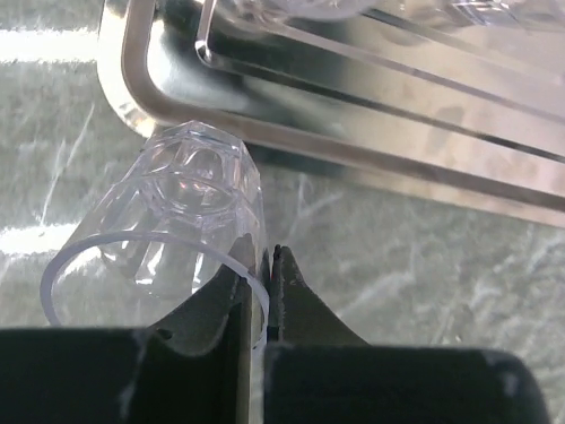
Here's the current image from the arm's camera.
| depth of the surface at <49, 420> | 1.2 inches |
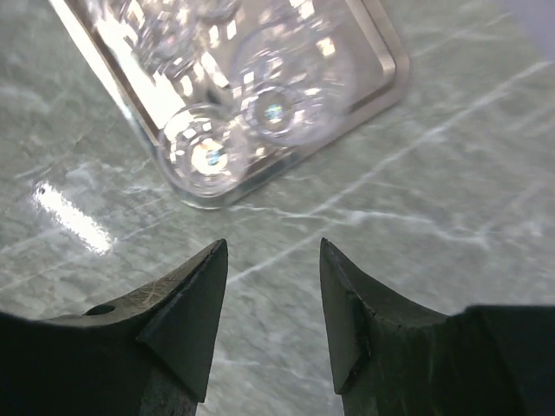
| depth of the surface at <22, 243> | 11.3 inches |
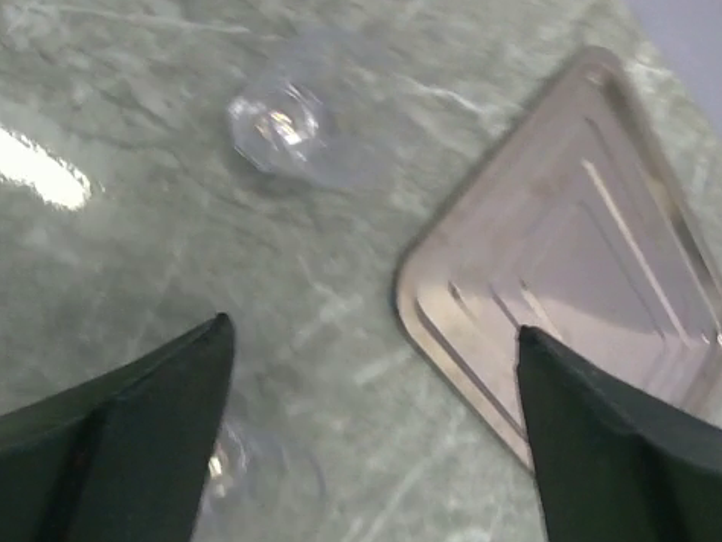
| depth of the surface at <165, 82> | 11.0 inches |
